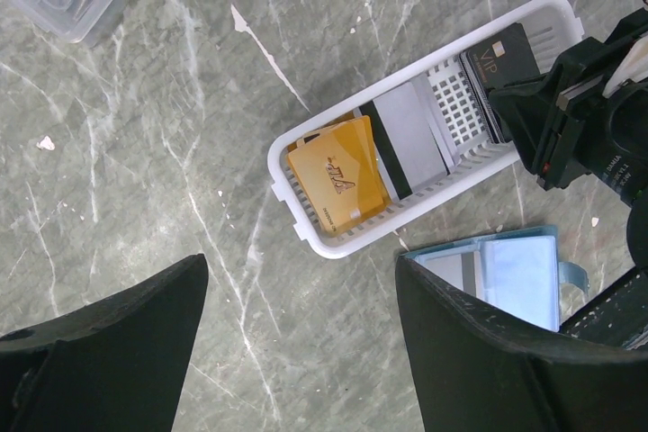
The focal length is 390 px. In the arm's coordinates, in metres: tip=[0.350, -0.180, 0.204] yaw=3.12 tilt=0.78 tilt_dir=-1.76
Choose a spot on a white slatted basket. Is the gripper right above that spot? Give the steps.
White slatted basket: at (281, 180)
Going straight down, the gripper lands at: (273, 211)
Error right in the image ≈ 0.003 m
Error up in the image ≈ 0.028 m
Image right, in the arm's axes = (cos(yaw), sin(yaw)) = (cos(3.12), sin(3.12)) = (-1.000, 0.022)
Image up, in the arm's axes = (-sin(yaw), cos(yaw)) = (-0.022, -1.000)
Move = error right × image right + error up × image up = 0.003 × (-1.000, 0.022) + 0.028 × (-0.022, -1.000) = (-0.004, -0.028) m
New position = tip + move = (0.350, -0.180) + (-0.004, -0.028) = (0.346, -0.208) m
Distance to move = √((-0.004)² + (-0.028)²) = 0.028 m
Lined up (within 0.02 m)? 0.028 ≥ 0.02, so no
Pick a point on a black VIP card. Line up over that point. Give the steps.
Black VIP card: at (503, 58)
Going straight down, the gripper lands at: (273, 211)
Error right in the image ≈ 0.191 m
Error up in the image ≈ 0.131 m
Image right, in the arm's axes = (cos(yaw), sin(yaw)) = (cos(3.12), sin(3.12)) = (-1.000, 0.022)
Image up, in the arm's axes = (-sin(yaw), cos(yaw)) = (-0.022, -1.000)
Move = error right × image right + error up × image up = 0.191 × (-1.000, 0.022) + 0.131 × (-0.022, -1.000) = (-0.194, -0.127) m
New position = tip + move = (0.350, -0.180) + (-0.194, -0.127) = (0.156, -0.307) m
Distance to move = √((-0.194)² + (-0.127)²) = 0.232 m
Already lined up (within 0.02 m)? 0.232 ≥ 0.02, so no
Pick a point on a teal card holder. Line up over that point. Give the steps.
Teal card holder: at (511, 280)
Going straight down, the gripper lands at: (273, 211)
Error right in the image ≈ 0.223 m
Error up in the image ≈ -0.066 m
Image right, in the arm's axes = (cos(yaw), sin(yaw)) = (cos(3.12), sin(3.12)) = (-1.000, 0.022)
Image up, in the arm's axes = (-sin(yaw), cos(yaw)) = (-0.022, -1.000)
Move = error right × image right + error up × image up = 0.223 × (-1.000, 0.022) + (-0.066) × (-0.022, -1.000) = (-0.222, 0.071) m
New position = tip + move = (0.350, -0.180) + (-0.222, 0.071) = (0.128, -0.109) m
Distance to move = √((-0.222)² + 0.071²) = 0.233 m
Already lined up (within 0.02 m)? 0.233 ≥ 0.02, so no
